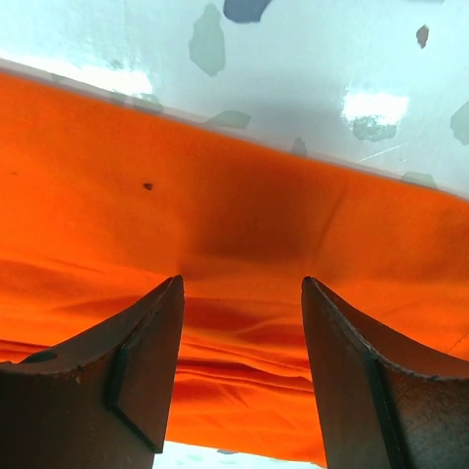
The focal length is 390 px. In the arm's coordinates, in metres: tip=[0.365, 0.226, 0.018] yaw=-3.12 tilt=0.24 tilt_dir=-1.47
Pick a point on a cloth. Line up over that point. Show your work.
Cloth: pixel (66, 199)
Spot straight below the gripper: (242, 279)
Error right in the image: about -0.059 m
Error up in the image: about 0.037 m
Image right, in the arm's axes = (cos(yaw), sin(yaw)) = (cos(-3.12), sin(-3.12)) = (-1.000, -0.022)
Image up, in the arm's axes = (-sin(yaw), cos(yaw)) = (0.022, -1.000)
Move = error right * image right + error up * image up = -0.059 * (-1.000, -0.022) + 0.037 * (0.022, -1.000) = (0.060, -0.036) m
New position = tip + move = (0.365, 0.226) + (0.060, -0.036) = (0.425, 0.190) m
Distance to move = sqrt(0.060^2 + (-0.036)^2) = 0.070 m
Already lined up (within 0.02 m)? 0.070 >= 0.02, so no
